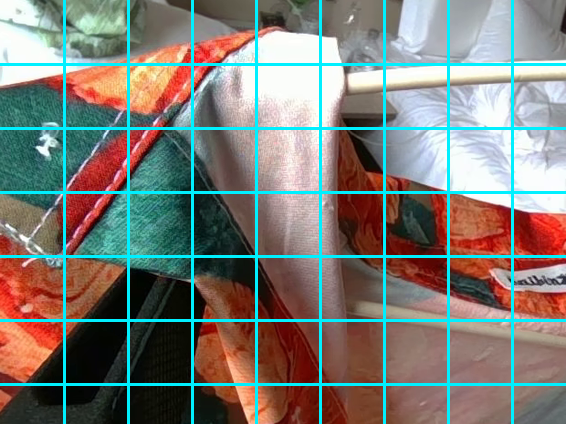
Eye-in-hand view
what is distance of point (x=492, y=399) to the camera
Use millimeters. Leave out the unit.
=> 185
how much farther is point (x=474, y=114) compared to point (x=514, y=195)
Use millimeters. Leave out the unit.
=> 292
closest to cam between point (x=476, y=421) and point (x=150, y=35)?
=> point (x=476, y=421)
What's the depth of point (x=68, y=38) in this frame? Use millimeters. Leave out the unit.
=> 846
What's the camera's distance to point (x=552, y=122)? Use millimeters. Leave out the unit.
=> 1504
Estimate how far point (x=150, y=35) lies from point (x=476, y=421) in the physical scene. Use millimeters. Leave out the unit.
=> 875
